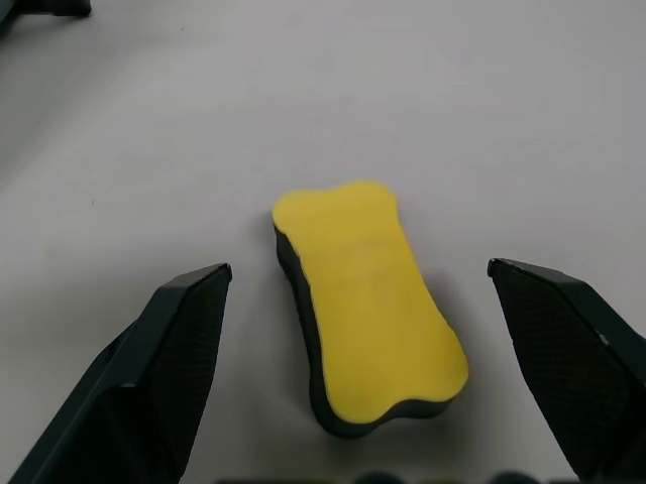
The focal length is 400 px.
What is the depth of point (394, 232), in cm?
11.7
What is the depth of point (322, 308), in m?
0.098
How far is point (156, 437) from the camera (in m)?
0.063
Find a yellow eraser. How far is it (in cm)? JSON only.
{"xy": [387, 357], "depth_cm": 9.3}
